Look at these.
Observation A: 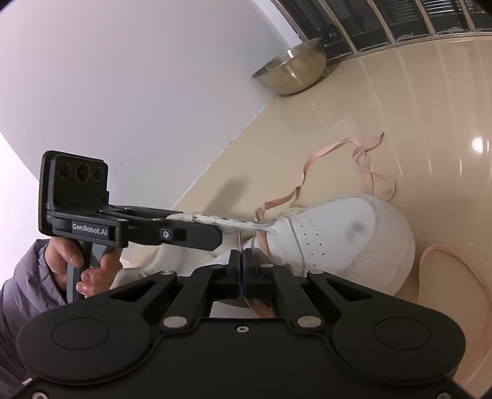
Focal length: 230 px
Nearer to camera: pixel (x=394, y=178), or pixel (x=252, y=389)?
pixel (x=252, y=389)
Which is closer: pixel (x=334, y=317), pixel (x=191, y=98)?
pixel (x=334, y=317)
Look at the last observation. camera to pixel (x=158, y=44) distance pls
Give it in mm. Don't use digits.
four hundred nineteen millimetres
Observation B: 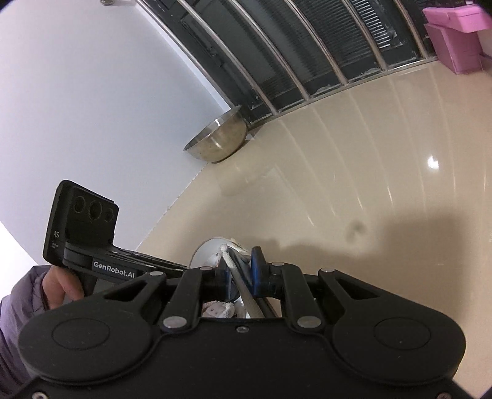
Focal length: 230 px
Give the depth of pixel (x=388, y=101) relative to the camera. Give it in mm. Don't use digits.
three hundred twenty-three millimetres
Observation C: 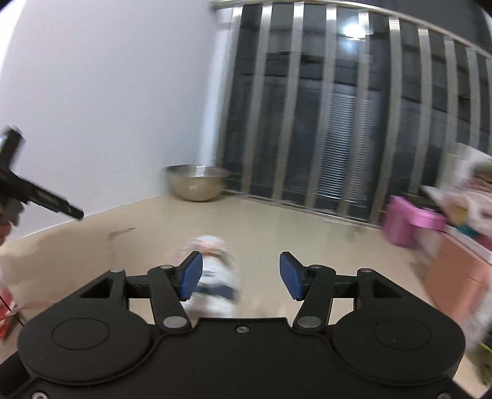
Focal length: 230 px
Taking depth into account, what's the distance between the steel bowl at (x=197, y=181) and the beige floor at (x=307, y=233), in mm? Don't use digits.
three hundred sixty-seven millimetres
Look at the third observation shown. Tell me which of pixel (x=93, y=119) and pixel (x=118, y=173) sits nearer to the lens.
pixel (x=93, y=119)
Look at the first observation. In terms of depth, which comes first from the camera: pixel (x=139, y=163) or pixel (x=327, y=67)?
pixel (x=139, y=163)
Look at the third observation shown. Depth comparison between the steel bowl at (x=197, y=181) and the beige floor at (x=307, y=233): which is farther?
the steel bowl
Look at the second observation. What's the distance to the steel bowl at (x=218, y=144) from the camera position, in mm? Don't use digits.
six hundred twenty-one millimetres
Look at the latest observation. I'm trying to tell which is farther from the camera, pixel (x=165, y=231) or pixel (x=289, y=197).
pixel (x=289, y=197)
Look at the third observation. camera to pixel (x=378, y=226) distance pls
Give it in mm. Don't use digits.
six hundred ninety-seven millimetres
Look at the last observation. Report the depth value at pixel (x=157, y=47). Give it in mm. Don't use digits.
five hundred forty-three millimetres
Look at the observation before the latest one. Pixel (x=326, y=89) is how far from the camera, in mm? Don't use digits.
five hundred forty-eight millimetres
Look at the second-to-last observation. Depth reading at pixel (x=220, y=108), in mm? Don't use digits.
eight hundred thirty-seven millimetres
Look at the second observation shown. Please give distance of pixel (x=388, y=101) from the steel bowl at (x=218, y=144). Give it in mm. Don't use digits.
four hundred forty-six millimetres
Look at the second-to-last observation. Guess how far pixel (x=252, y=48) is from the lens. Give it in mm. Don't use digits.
five hundred sixty-four millimetres
